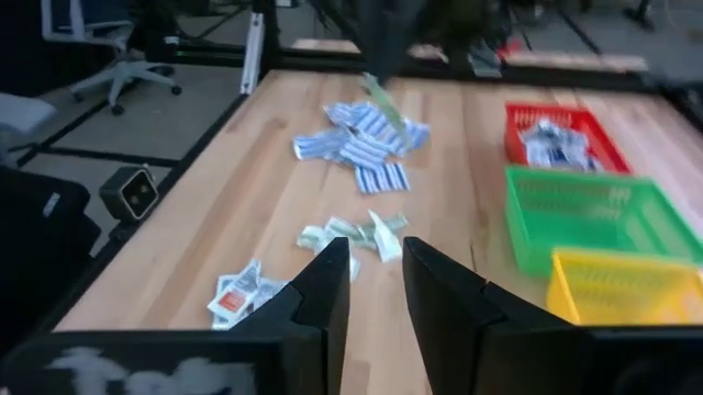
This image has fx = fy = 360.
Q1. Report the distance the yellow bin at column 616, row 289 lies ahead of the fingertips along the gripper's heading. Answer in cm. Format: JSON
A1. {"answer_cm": 16.2}

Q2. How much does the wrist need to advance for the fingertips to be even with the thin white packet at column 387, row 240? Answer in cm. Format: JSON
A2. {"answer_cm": 24.1}

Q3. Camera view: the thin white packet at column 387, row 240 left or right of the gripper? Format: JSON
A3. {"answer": "right"}

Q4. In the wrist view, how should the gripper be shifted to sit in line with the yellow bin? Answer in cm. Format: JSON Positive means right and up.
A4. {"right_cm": 21.9, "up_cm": -12.7}

